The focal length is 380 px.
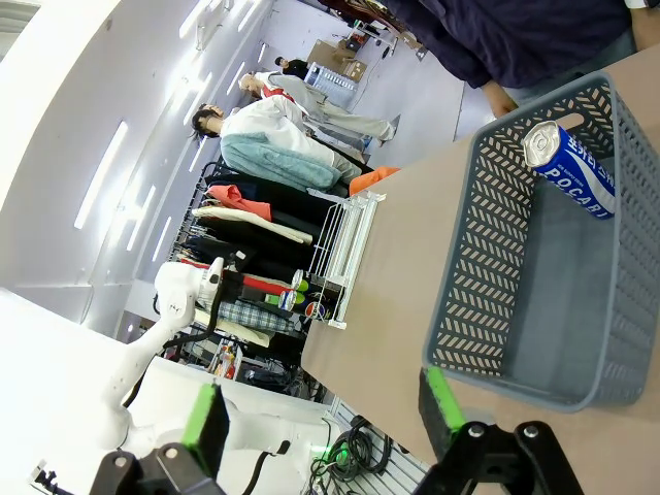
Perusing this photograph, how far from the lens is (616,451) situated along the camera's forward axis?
25.9cm

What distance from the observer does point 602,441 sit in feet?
0.926

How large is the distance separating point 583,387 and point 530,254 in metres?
0.201

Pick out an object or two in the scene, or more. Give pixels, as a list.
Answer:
- dark grey mesh plastic basket (485,309)

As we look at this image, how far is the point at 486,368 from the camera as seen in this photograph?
43.2cm

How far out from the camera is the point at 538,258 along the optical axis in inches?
17.58

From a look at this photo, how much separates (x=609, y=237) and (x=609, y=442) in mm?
225

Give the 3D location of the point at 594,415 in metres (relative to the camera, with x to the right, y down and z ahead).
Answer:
(0.296, 0.171, 0.311)

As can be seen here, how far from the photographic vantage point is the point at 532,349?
408 mm

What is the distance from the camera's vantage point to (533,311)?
429 millimetres

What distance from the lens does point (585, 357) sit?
1.082 ft

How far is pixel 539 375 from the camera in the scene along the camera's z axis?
382 mm

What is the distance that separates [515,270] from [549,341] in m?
0.111

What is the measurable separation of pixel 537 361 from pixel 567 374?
5.1 cm

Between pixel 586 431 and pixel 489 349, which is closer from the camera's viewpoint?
pixel 586 431

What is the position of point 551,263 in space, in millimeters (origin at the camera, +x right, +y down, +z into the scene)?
(292, 5, 425)
